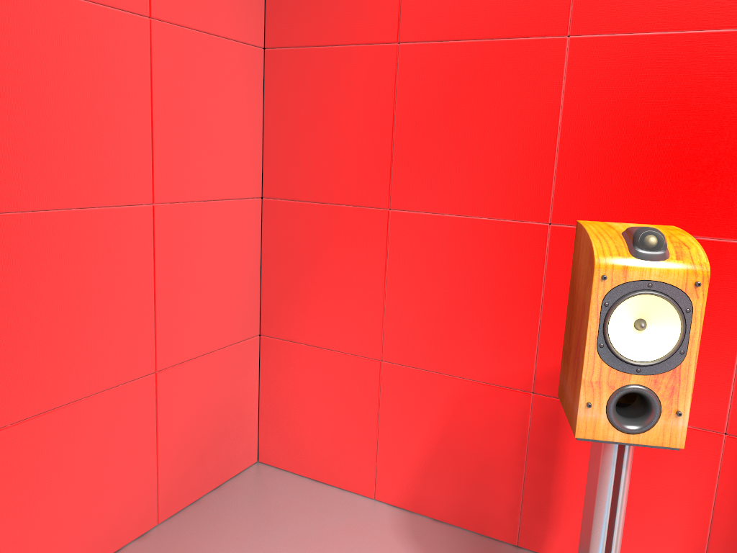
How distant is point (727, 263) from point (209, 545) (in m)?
1.63

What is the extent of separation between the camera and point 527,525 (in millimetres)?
1946

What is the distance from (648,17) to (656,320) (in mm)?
844

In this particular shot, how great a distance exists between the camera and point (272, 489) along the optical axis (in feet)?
7.33

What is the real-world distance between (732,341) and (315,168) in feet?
4.31

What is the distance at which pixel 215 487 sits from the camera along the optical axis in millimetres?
2222

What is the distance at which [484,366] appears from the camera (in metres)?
1.94

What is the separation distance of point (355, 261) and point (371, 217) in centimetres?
16

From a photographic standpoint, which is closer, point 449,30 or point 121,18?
point 121,18

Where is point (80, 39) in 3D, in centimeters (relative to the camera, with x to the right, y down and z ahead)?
(-69, -57, 154)

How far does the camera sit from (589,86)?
66.3 inches

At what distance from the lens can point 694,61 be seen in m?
1.56

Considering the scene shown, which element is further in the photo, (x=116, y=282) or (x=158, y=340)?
(x=158, y=340)

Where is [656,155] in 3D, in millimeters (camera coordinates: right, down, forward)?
(735, -308, 1633)

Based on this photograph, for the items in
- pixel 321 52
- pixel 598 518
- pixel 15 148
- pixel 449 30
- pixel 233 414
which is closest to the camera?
pixel 598 518

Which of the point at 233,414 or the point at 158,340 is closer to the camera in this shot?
the point at 158,340

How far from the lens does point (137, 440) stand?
1869mm

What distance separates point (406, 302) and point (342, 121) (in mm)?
612

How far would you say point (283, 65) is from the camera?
2.12 meters

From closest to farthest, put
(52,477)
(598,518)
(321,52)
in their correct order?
1. (598,518)
2. (52,477)
3. (321,52)

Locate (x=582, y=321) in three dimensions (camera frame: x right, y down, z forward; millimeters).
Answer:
(420, 88, 1252)

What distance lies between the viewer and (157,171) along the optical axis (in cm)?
180

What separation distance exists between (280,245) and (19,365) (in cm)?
94
